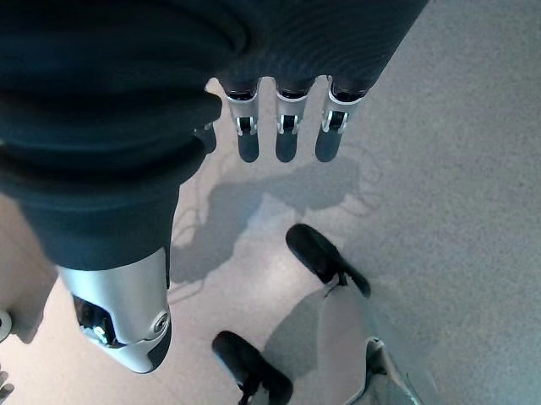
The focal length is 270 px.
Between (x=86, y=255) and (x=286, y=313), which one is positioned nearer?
(x=86, y=255)

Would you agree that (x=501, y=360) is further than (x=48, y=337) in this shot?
No

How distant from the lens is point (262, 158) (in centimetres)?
58.2

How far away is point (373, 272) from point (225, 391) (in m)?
0.43

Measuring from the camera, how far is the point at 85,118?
5.2cm

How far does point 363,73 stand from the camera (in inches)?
3.83

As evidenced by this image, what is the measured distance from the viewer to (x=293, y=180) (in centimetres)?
56.5

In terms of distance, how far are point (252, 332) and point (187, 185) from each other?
37.1cm

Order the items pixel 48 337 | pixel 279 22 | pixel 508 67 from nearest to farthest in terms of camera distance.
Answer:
pixel 279 22, pixel 508 67, pixel 48 337

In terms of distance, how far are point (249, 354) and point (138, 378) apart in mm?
324

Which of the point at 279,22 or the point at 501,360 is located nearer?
the point at 279,22

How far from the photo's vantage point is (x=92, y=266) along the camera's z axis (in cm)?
8.1

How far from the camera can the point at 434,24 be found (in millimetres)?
485

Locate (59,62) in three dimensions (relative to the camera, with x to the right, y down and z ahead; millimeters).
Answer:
(-34, -27, 46)

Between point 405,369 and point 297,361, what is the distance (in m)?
0.43

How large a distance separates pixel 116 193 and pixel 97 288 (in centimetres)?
4.2

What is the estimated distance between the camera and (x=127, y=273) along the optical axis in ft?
0.29

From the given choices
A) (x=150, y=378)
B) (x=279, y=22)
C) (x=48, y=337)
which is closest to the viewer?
(x=279, y=22)

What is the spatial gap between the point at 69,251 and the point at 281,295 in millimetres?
539

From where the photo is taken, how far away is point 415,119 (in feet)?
1.64

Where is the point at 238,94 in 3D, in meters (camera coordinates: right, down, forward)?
(-0.010, -0.062, 0.137)

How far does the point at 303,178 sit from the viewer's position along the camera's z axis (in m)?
0.56

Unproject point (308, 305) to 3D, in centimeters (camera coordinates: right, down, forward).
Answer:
(10.6, 19.0, 56.4)
